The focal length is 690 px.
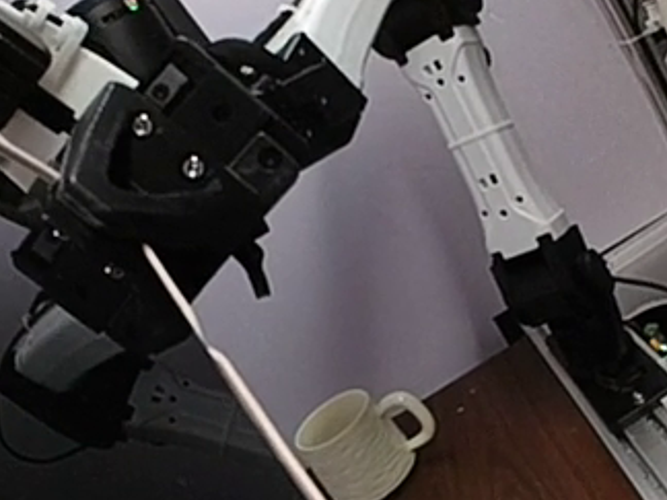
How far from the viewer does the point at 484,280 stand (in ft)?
2.614

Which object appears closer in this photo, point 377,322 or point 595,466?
point 595,466

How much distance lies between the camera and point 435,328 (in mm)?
808

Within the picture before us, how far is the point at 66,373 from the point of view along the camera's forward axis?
0.089 m

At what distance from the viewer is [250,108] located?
229 mm

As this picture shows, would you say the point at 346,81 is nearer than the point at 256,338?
Yes

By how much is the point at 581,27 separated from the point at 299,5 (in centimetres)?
45.4

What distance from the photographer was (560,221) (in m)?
0.555

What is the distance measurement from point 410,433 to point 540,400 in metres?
0.147

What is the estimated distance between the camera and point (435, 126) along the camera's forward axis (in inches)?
29.73

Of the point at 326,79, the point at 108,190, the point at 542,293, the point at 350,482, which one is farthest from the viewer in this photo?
the point at 350,482

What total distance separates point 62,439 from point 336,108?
0.972 ft

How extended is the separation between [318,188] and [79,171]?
0.612 m

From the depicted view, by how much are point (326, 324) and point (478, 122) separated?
347 mm

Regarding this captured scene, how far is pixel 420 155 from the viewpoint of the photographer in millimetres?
765

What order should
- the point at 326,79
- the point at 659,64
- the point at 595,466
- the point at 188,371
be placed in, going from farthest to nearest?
the point at 659,64
the point at 595,466
the point at 326,79
the point at 188,371

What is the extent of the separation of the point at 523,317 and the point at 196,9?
19.03 inches

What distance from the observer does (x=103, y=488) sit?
0.069 m

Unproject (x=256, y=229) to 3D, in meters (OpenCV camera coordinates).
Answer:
(-0.025, -0.007, 0.228)

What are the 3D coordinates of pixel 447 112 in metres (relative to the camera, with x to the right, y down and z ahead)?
(0.091, -0.113, 0.551)

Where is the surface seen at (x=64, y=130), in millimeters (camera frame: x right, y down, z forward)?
(-95, -44, 234)

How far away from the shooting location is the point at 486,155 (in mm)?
550

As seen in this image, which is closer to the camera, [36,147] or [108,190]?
[108,190]
